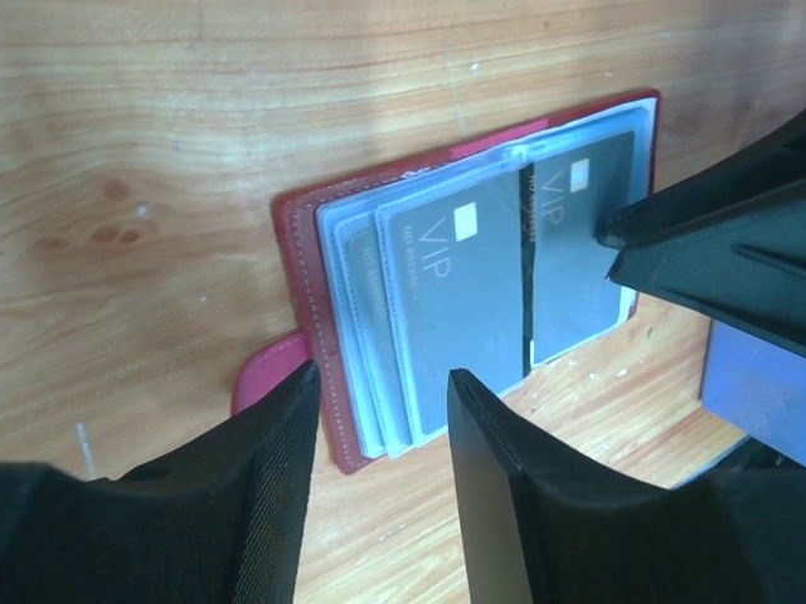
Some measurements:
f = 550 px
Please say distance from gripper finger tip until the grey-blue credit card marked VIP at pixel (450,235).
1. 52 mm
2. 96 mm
1.
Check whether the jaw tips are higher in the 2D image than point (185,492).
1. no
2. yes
2.
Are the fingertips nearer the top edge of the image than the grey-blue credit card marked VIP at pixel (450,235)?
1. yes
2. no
2.
